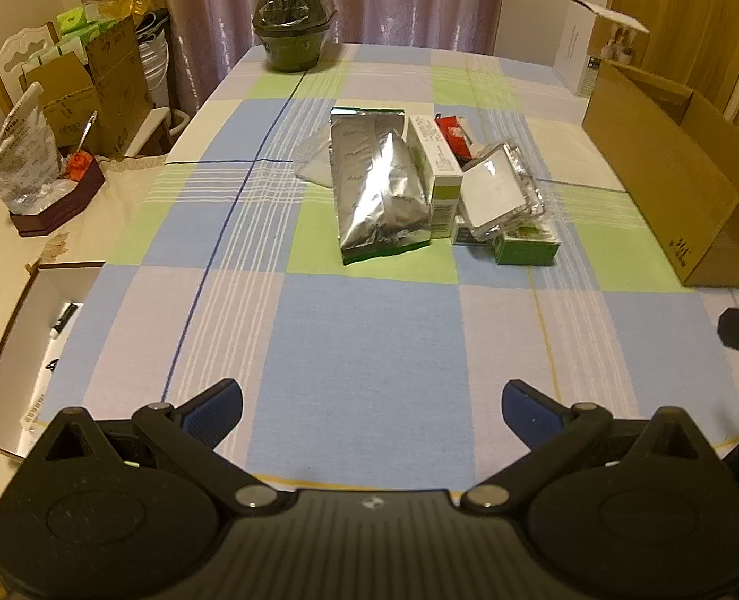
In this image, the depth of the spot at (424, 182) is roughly 13.5 in.
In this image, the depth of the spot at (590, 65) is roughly 21.9 in.
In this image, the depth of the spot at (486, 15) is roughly 48.9 in.
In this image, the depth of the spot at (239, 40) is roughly 51.1 in.
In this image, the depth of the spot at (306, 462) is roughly 9.4 in.
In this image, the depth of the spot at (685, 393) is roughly 10.3 in.
